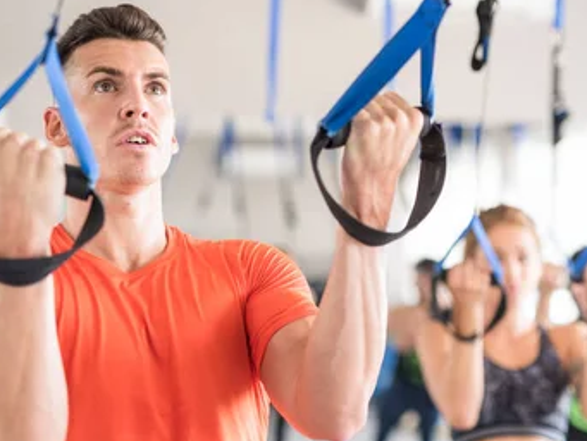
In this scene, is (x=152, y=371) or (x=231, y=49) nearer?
(x=152, y=371)

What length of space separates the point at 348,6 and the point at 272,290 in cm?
314

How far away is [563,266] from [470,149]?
68 cm

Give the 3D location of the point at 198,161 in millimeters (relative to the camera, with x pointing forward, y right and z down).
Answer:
(4900, -383, -241)

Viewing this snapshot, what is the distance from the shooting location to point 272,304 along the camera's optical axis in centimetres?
157

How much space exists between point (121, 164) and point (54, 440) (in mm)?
385

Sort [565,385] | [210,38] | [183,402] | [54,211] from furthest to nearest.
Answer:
[210,38], [565,385], [183,402], [54,211]

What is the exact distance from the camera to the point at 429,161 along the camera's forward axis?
4.35 feet

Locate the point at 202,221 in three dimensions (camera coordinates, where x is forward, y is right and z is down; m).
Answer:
(5.00, -0.38, 0.00)

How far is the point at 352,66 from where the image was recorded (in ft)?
15.1

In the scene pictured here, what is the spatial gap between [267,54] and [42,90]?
84 centimetres

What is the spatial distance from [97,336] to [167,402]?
12 cm

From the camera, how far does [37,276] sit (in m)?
1.22

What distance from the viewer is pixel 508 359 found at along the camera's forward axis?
124 inches

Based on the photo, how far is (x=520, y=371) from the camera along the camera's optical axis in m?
3.12

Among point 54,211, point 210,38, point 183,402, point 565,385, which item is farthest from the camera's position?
point 210,38

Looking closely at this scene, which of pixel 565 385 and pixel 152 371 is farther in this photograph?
pixel 565 385

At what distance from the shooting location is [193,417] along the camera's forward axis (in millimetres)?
1492

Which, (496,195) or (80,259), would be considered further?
(496,195)

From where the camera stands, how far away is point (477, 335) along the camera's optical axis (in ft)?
9.65

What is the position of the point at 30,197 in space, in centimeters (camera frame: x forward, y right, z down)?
(121, -26, -2)

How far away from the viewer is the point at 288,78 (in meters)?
4.56

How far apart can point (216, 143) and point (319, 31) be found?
62 centimetres
